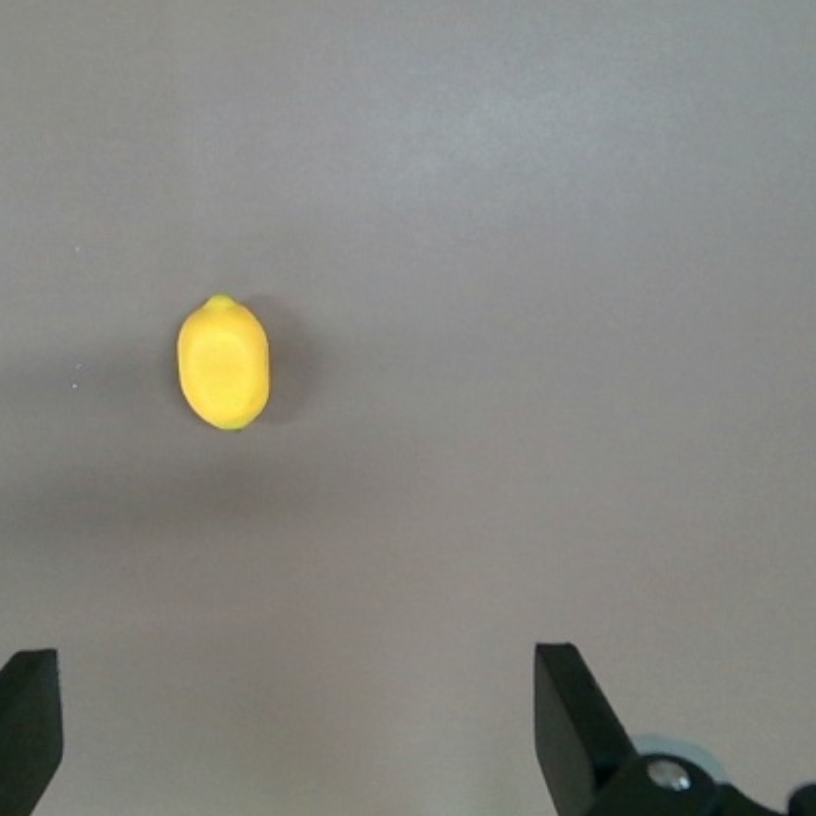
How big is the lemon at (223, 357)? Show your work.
Physical size ≈ 8.8 cm
Edges: (223, 294), (223, 427)
Size in pixels = 427 − 294 = 133 px
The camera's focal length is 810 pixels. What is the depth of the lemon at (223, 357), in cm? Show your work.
Depth = focal length × physical size / size in pixels = 810 × 8.8 / 133 = 53.6 cm
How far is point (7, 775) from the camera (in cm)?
12.6
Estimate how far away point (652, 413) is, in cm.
57.9
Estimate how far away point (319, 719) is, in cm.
62.7
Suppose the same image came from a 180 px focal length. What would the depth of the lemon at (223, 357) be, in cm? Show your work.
Depth = focal length × physical size / size in pixels = 180 × 8.8 / 133 = 11.9 cm
